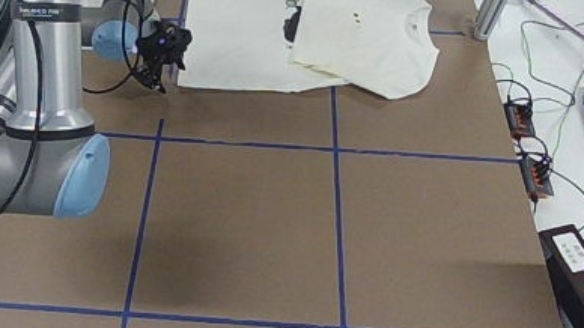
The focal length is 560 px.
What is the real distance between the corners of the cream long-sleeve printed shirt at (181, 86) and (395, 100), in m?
0.511
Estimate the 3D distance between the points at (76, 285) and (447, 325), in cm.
69.3
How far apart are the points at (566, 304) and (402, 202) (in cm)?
37.0
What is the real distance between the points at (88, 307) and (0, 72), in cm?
45.0
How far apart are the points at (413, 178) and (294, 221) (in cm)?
28.4
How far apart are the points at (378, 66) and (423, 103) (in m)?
0.148
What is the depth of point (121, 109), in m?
1.304
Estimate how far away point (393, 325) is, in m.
1.013
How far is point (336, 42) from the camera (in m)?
1.441
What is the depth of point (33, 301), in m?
1.036
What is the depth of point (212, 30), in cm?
145.8
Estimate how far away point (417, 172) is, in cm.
121.0
